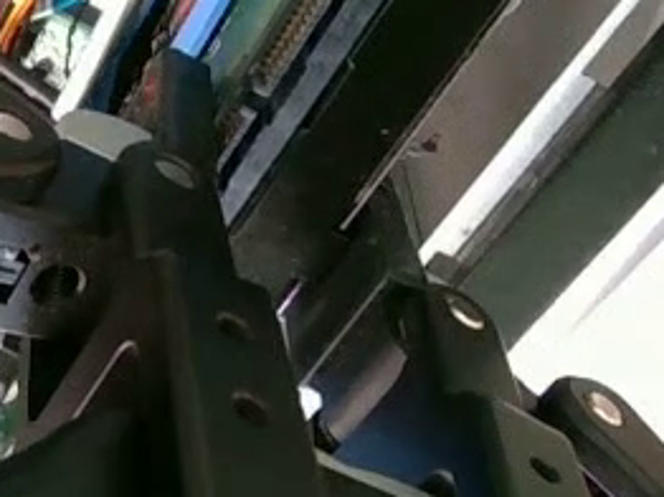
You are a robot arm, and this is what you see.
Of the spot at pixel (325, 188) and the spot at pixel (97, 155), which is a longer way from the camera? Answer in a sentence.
The spot at pixel (325, 188) is the farther one.

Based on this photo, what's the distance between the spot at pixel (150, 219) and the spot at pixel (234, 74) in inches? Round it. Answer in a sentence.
It comes to 2 in.

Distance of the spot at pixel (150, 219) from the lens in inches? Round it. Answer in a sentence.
I'd estimate 4 in.

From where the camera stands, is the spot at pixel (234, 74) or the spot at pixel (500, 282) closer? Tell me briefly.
Going with the spot at pixel (234, 74).

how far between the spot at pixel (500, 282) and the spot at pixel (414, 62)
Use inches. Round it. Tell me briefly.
3 in

